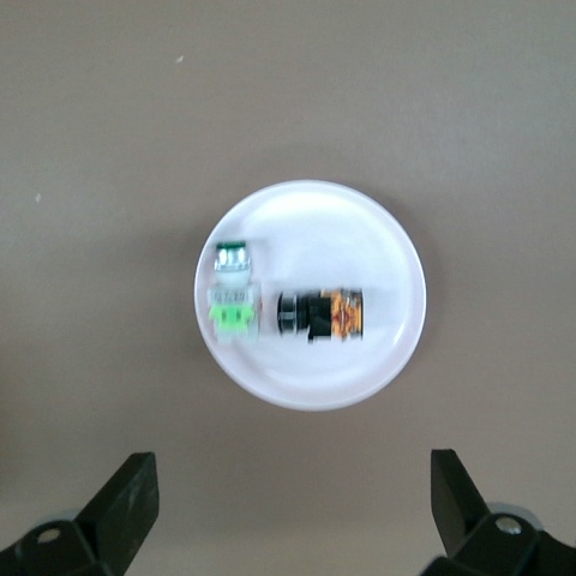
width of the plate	7.3 inches
